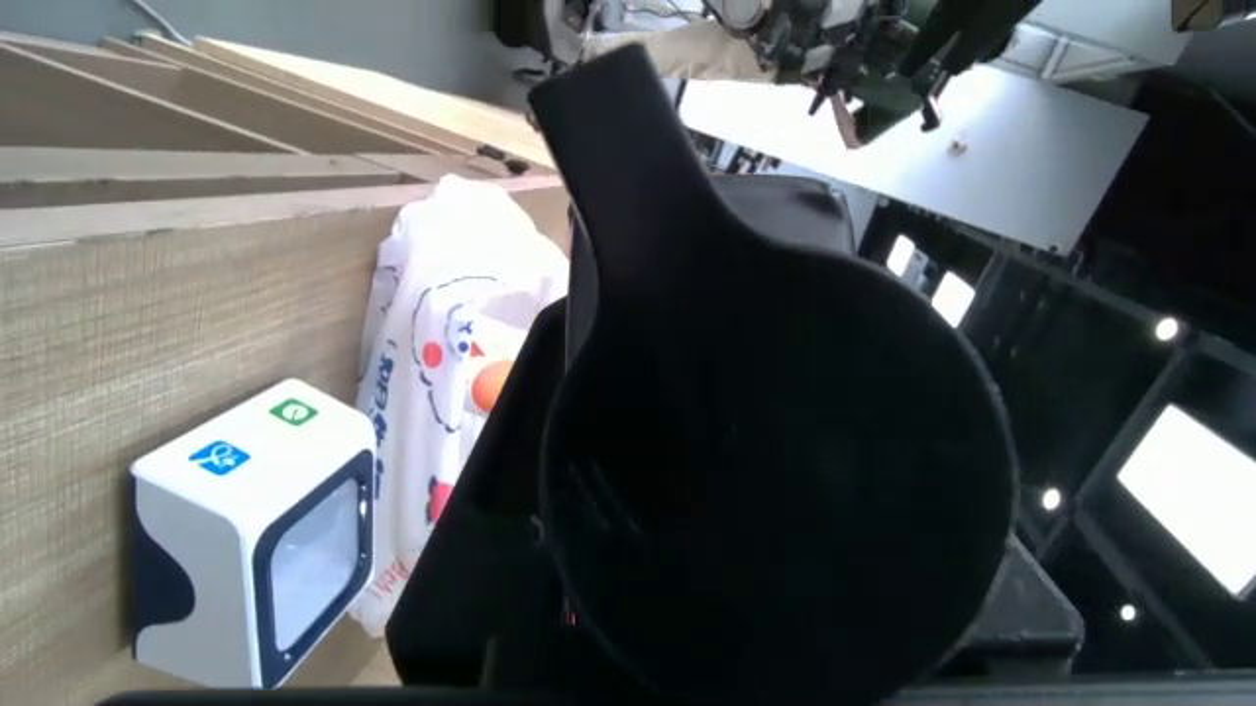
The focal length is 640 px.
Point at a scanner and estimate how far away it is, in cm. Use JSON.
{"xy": [258, 550], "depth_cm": 25.6}
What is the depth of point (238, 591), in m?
0.26
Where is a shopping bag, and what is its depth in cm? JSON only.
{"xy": [462, 295], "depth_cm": 36.0}
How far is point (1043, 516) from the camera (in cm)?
349.9
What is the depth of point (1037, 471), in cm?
364.2
